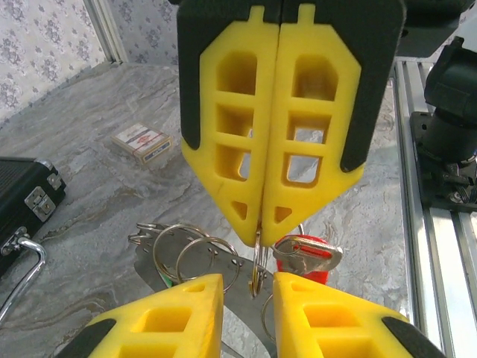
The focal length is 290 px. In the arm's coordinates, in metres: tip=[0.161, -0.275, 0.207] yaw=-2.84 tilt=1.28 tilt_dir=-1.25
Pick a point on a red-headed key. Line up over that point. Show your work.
Red-headed key: pixel (307, 253)
Going straight down, the gripper lands: below the picture
Gap right in the picture ~ 0.023 m
Gap up in the picture ~ 0.023 m
Picture right, in the arm's axes = (cos(yaw), sin(yaw)) = (cos(-2.84), sin(-2.84)) = (-0.955, -0.297)
Picture up, in the arm's axes = (-sin(yaw), cos(yaw)) = (0.297, -0.955)
Move = gap right * picture right + gap up * picture up = 0.023 * (-0.955, -0.297) + 0.023 * (0.297, -0.955) = (-0.015, -0.029) m
Target = tip + move = (0.161, -0.275) + (-0.015, -0.029) = (0.146, -0.304) m
Length of the move = sqrt((-0.015)**2 + (-0.029)**2) = 0.033 m
Already lined up (within 0.02 m)? 0.033 >= 0.02, so no
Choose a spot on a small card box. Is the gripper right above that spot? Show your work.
Small card box: pixel (141, 142)
Going straight down, the gripper lands: below the picture
Gap right in the picture ~ -0.176 m
Gap up in the picture ~ 0.330 m
Picture right, in the arm's axes = (cos(yaw), sin(yaw)) = (cos(-2.84), sin(-2.84)) = (-0.955, -0.297)
Picture up, in the arm's axes = (-sin(yaw), cos(yaw)) = (0.297, -0.955)
Move = gap right * picture right + gap up * picture up = -0.176 * (-0.955, -0.297) + 0.330 * (0.297, -0.955) = (0.266, -0.263) m
Target = tip + move = (0.161, -0.275) + (0.266, -0.263) = (0.427, -0.538) m
Length of the move = sqrt(0.266**2 + (-0.263)**2) = 0.374 m
Lined up (within 0.02 m)? 0.374 >= 0.02, so no
